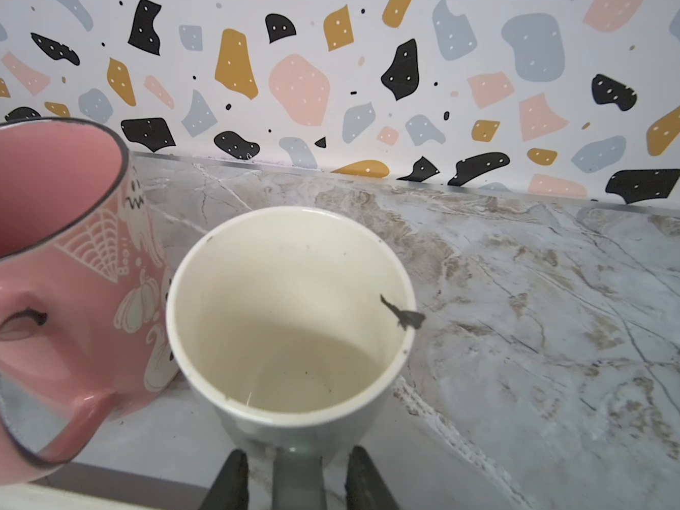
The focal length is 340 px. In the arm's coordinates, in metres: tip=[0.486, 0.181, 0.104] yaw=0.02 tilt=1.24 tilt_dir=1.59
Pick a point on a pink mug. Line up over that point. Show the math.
Pink mug: at (5, 229)
Spot straight below the gripper: (293, 465)
Error right in the picture ≈ -0.129 m
Error up in the picture ≈ 0.093 m
Picture right, in the arm's axes = (cos(yaw), sin(yaw)) = (cos(0.02), sin(0.02)) = (1.000, 0.020)
Picture up, in the arm's axes = (-sin(yaw), cos(yaw)) = (-0.020, 1.000)
Move = error right × picture right + error up × picture up = -0.129 × (1.000, 0.020) + 0.093 × (-0.020, 1.000) = (-0.131, 0.090) m
Goal = tip + move = (0.486, 0.181) + (-0.131, 0.090) = (0.355, 0.271) m
Distance to move = √((-0.131)² + 0.090²) = 0.159 m
Already lined up (within 0.02 m)? 0.159 ≥ 0.02, so no
